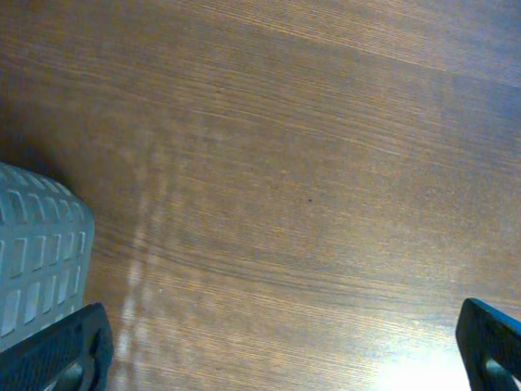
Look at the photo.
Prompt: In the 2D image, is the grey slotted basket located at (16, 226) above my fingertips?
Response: Yes.

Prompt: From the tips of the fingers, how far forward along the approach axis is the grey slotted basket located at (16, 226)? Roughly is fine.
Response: Around 12 centimetres.

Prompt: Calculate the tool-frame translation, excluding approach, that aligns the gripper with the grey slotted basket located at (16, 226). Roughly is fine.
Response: 17 centimetres left, 4 centimetres down.

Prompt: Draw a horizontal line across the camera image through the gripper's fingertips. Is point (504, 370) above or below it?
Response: Below.

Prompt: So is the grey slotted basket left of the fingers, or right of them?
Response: Left.

